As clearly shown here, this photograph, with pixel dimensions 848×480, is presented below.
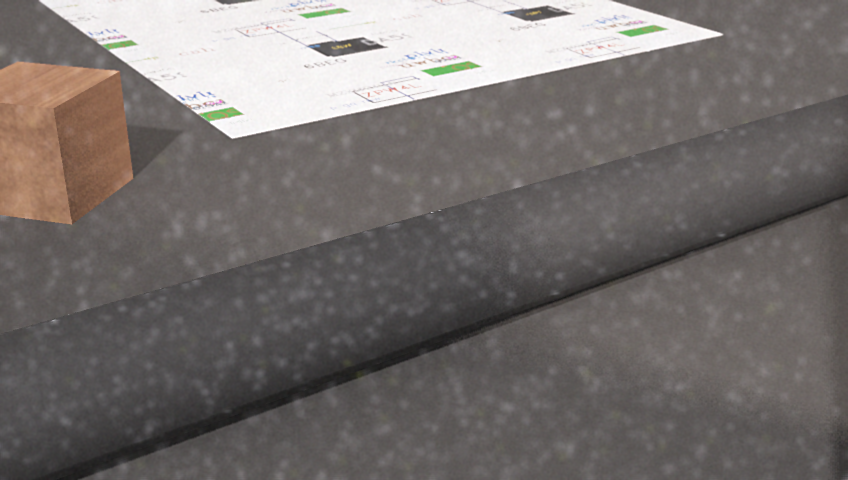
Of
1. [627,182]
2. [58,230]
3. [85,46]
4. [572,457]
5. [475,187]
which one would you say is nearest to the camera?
[572,457]

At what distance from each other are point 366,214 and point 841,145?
117mm

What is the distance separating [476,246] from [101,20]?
0.287 metres

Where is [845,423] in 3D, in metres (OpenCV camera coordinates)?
(0.075, 0.033, 0.188)

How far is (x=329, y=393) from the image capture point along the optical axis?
19.6 cm

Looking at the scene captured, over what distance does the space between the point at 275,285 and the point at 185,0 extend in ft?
1.029

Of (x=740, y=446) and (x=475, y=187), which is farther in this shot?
(x=475, y=187)

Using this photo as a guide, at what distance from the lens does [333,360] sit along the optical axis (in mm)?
186

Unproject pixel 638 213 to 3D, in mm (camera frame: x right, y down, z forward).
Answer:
(45, -6, 221)

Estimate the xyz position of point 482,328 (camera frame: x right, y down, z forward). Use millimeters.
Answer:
(12, 18, 217)

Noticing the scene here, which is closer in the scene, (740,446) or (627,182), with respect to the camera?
(740,446)

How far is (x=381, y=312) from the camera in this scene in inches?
7.43

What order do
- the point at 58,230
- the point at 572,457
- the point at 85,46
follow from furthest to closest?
the point at 85,46 → the point at 58,230 → the point at 572,457

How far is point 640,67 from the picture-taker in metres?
0.379

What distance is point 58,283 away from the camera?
0.233m

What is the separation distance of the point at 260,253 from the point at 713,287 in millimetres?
103

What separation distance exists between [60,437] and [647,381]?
10.5 cm

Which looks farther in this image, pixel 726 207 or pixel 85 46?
pixel 85 46

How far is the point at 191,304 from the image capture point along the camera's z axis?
6.89 inches

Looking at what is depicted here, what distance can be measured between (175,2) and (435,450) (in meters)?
0.331

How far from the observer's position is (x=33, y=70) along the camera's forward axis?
10.74 inches

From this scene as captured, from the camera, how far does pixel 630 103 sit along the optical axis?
13.52 inches

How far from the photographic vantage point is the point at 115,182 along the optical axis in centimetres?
27.7
